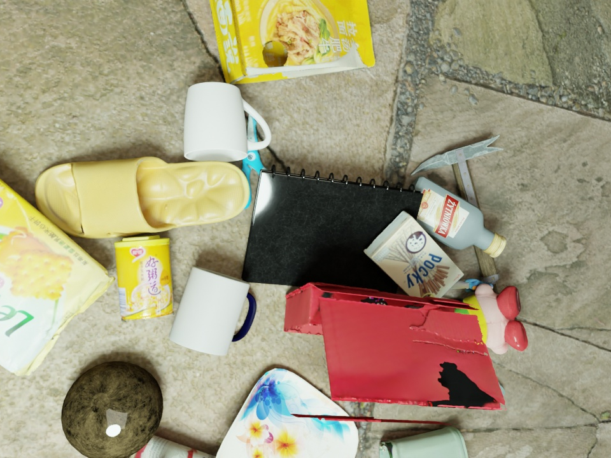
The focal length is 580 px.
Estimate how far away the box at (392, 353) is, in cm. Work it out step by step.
Edge pixels: (284, 330), (524, 331)
Real size ≈ 29.5 cm
Apparent size = √((524 − 284)² + (331 − 330)²) = 240 px
Distance from the camera = focal length × real size ÷ apparent size = 580 × 29.5 ÷ 240 = 71.3 cm
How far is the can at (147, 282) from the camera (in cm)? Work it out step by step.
Edge pixels: (141, 235), (146, 318)
Real size ≈ 10.6 cm
Apparent size = √((146 − 141)² + (318 − 235)²) = 83 px
Distance from the camera = focal length × real size ÷ apparent size = 580 × 10.6 ÷ 83 = 74.1 cm
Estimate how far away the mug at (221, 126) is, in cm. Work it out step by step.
Edge pixels: (183, 131), (271, 132)
Real size ≈ 11.4 cm
Apparent size = √((271 − 183)² + (132 − 131)²) = 88 px
Distance from the camera = focal length × real size ÷ apparent size = 580 × 11.4 ÷ 88 = 75.1 cm
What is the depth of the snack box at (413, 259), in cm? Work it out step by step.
Edge pixels: (383, 229), (446, 292)
Real size ≈ 12.8 cm
Apparent size = √((446 − 383)² + (292 − 229)²) = 89 px
Distance from the camera = focal length × real size ÷ apparent size = 580 × 12.8 ÷ 89 = 83.4 cm
